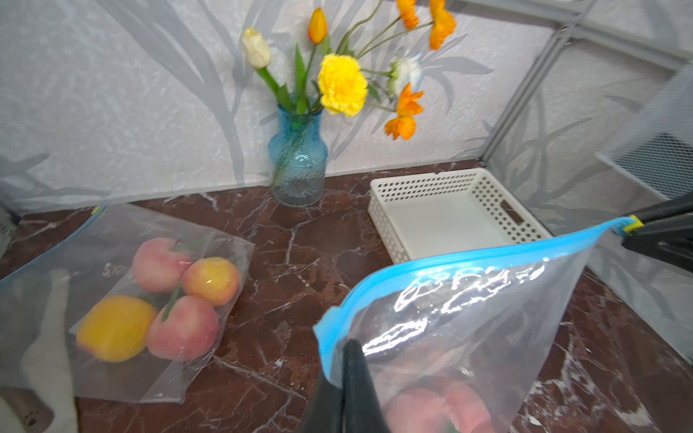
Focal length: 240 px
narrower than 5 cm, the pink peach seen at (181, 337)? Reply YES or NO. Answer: NO
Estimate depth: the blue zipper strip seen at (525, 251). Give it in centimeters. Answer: 13.7 cm
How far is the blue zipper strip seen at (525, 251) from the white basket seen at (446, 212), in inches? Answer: 20.0 in
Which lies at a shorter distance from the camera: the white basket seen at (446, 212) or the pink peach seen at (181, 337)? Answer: The pink peach
